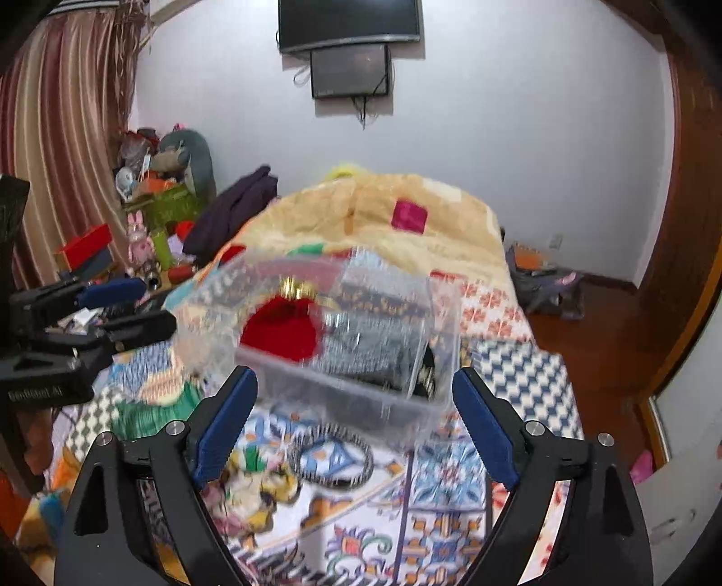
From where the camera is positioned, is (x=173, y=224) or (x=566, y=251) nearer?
(x=173, y=224)

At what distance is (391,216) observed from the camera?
0.67 m

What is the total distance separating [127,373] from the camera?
0.25 meters

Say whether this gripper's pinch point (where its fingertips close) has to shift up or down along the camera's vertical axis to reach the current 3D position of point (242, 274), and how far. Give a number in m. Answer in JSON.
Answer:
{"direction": "up", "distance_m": 0.067}

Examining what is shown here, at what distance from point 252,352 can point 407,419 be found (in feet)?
0.40

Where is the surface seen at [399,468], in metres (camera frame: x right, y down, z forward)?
(0.037, 0.135, 0.191)

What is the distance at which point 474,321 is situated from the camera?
42.2 centimetres

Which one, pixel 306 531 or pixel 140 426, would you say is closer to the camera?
pixel 306 531

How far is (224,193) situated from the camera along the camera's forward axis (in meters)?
0.89

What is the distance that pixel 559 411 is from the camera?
21.8cm

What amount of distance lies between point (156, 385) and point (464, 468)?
12.47 inches

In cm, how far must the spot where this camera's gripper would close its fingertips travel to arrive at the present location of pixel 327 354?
7.6

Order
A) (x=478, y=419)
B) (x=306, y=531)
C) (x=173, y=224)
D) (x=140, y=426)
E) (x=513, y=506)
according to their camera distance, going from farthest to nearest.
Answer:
(x=173, y=224), (x=140, y=426), (x=306, y=531), (x=478, y=419), (x=513, y=506)

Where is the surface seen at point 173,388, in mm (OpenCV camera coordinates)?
(-190, 95, 242)

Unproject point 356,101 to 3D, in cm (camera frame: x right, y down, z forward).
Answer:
(2.3, -101.2, 117.2)

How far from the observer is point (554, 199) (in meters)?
1.20

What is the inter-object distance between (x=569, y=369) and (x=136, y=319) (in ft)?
4.34

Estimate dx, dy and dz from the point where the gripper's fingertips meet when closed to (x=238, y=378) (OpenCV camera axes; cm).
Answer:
(-4.3, -0.7, -3.5)

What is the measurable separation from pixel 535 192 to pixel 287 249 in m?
1.39

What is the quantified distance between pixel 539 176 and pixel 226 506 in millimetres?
1710

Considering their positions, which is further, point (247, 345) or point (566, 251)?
point (566, 251)

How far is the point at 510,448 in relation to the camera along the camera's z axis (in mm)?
61

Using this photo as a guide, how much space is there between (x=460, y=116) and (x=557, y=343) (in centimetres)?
119.4

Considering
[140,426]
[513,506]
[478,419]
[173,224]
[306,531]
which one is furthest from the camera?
[173,224]

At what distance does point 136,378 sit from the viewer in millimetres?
244

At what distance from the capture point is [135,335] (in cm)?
11.0

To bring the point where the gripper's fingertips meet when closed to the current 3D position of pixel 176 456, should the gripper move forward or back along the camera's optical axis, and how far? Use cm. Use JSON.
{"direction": "back", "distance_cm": 7.4}
